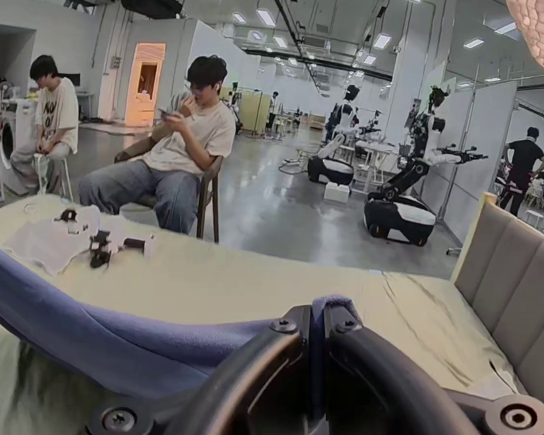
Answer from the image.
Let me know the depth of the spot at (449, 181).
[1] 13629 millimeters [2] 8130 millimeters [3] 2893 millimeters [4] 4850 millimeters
[3]
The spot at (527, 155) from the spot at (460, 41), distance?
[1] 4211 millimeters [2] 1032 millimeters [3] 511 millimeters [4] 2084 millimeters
[1]
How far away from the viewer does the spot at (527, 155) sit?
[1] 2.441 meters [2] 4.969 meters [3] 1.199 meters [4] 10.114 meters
[1]
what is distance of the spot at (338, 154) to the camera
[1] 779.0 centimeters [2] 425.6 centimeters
[2]
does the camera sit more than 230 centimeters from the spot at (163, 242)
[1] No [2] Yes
[1]
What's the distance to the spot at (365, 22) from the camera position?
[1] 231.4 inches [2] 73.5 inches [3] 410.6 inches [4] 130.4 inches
[1]
